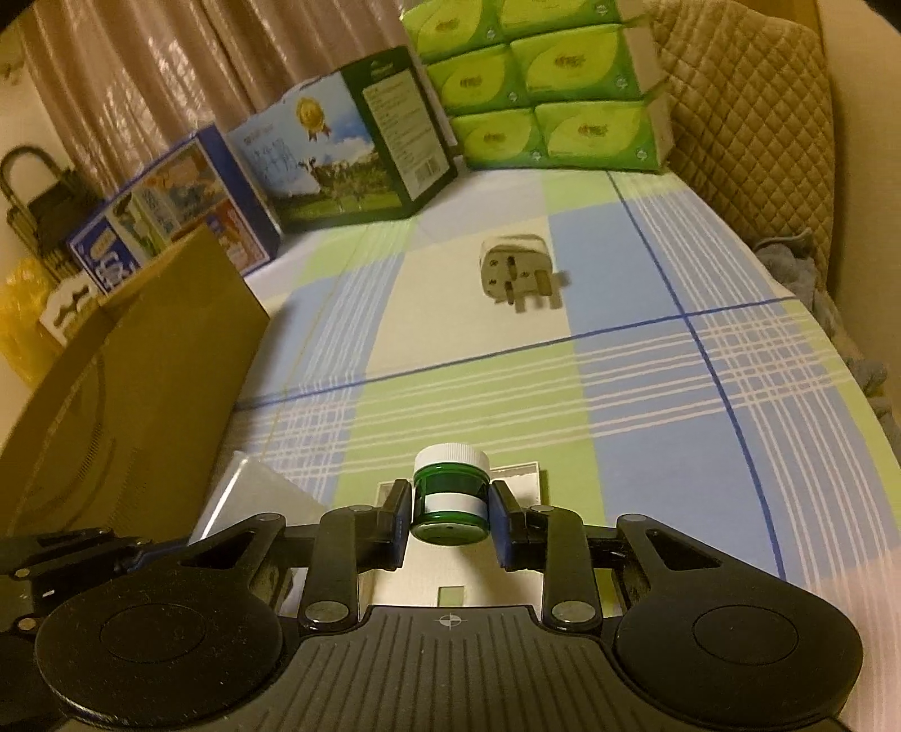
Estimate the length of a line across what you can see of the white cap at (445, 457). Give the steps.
True size ~ 2.5 cm
Edge pixels: (416, 457), (488, 458)
Size in pixels = sqrt((488 - 416)**2 + (458 - 457)**2) = 72 px
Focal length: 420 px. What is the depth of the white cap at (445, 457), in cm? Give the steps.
Distance = focal length * true size / size in pixels = 420 * 2.5 / 72 = 14.6 cm
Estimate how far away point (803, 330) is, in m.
0.190
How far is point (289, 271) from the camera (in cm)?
49.7
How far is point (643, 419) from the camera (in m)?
0.201
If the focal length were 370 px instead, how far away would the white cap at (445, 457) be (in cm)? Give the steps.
Distance = focal length * true size / size in pixels = 370 * 2.5 / 72 = 12.8 cm
